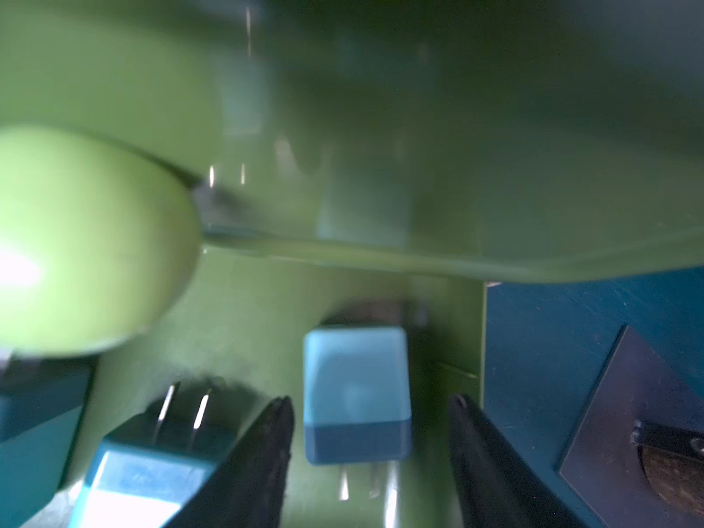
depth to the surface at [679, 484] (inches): 8.5
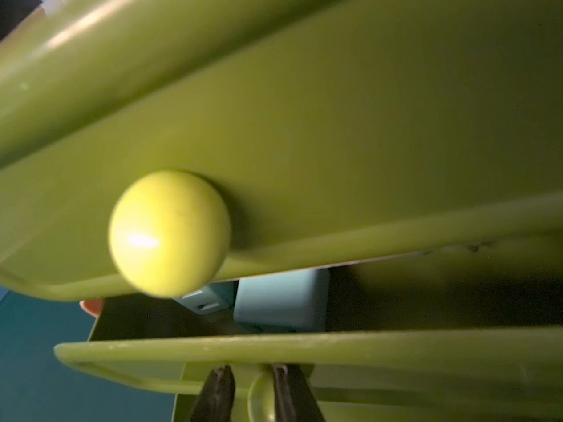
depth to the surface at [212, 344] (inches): 3.5
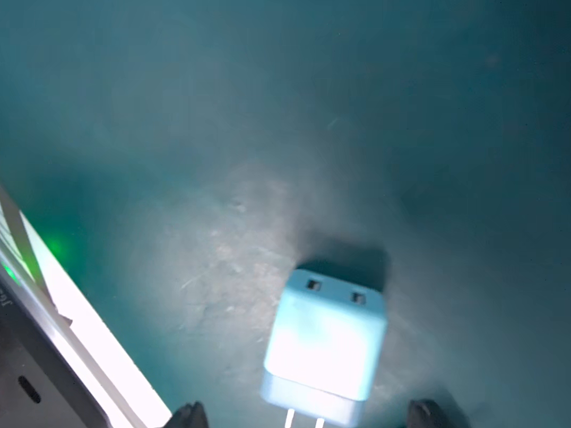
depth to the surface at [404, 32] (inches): 5.2
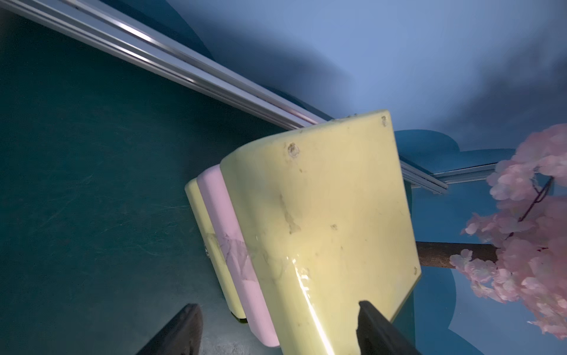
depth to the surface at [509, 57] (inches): 10.7
